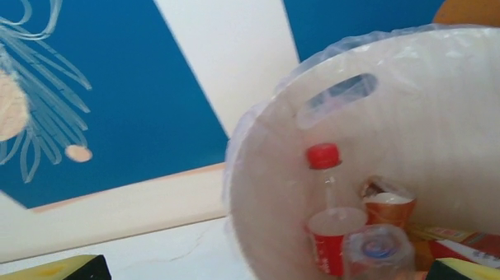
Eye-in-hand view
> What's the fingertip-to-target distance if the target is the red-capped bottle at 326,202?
23.9cm.
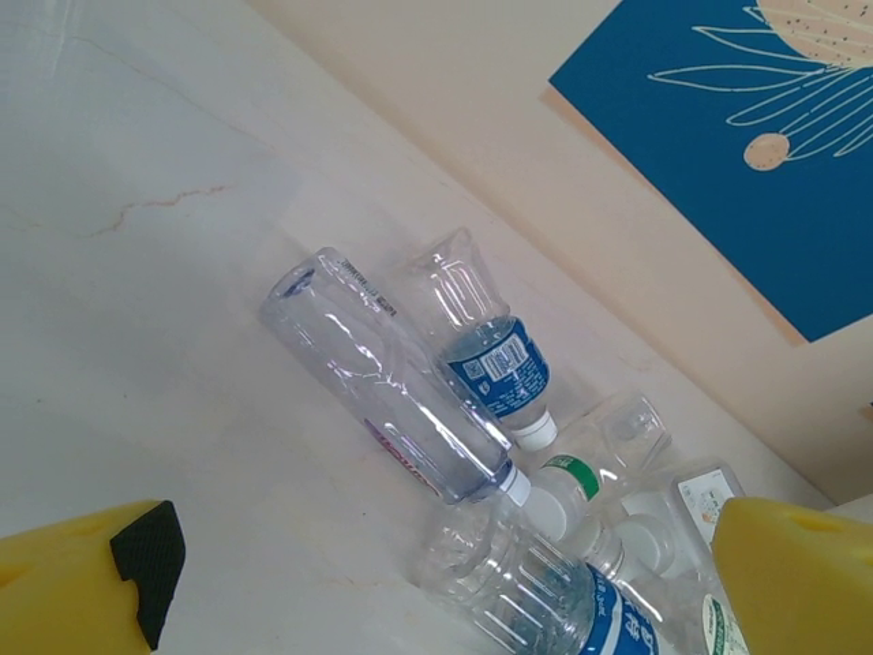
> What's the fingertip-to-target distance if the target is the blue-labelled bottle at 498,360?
24.7cm.
